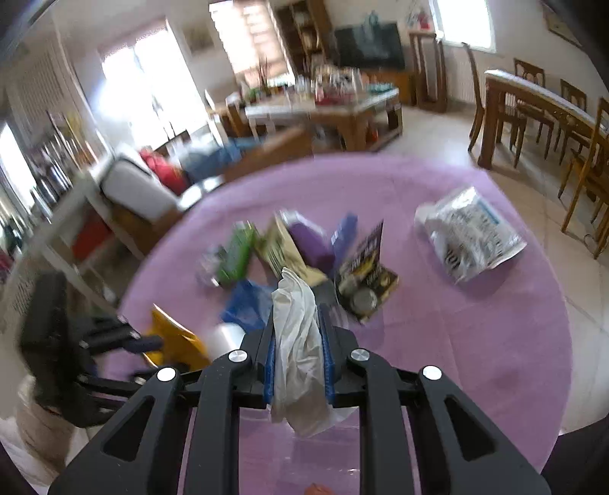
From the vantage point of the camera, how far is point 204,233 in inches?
13.39

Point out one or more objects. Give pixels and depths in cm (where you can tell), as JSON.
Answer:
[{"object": "yellow bag", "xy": [171, 339], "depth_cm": 19.0}, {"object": "silver printed bag", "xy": [472, 236], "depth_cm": 18.5}, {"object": "crumpled white plastic film", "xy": [301, 343]}]

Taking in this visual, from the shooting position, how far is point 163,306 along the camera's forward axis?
0.264 m

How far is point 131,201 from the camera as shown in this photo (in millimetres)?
704

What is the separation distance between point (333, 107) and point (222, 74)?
255.4cm

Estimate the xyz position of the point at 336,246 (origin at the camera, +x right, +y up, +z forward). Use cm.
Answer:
(3.9, 0.9, 24.5)

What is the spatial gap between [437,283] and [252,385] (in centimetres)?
19.5

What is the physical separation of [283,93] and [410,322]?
114.07 inches

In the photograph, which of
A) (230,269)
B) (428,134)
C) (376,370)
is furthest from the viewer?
(428,134)

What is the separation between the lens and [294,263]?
0.208 meters

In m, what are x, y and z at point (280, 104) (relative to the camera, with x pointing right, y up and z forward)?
(-0.194, 1.498, 1.985)

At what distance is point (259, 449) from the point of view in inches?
5.45

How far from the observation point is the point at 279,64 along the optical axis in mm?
3131

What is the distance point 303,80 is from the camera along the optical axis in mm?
2100

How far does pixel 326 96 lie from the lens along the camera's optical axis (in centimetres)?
157.9

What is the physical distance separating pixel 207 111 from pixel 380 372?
3807 mm

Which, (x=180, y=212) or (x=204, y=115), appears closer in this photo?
(x=180, y=212)

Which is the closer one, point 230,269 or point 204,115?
point 230,269
